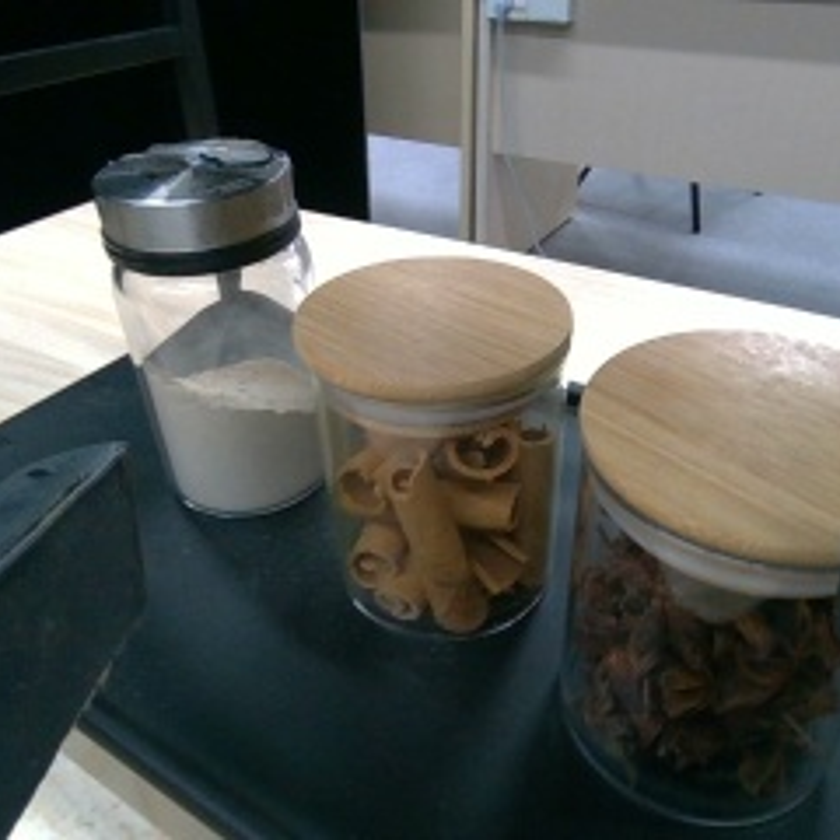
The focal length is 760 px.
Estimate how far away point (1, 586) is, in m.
0.06
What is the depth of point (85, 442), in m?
0.29
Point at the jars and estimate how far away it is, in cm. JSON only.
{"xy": [446, 435], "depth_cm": 17.0}
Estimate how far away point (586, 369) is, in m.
0.35
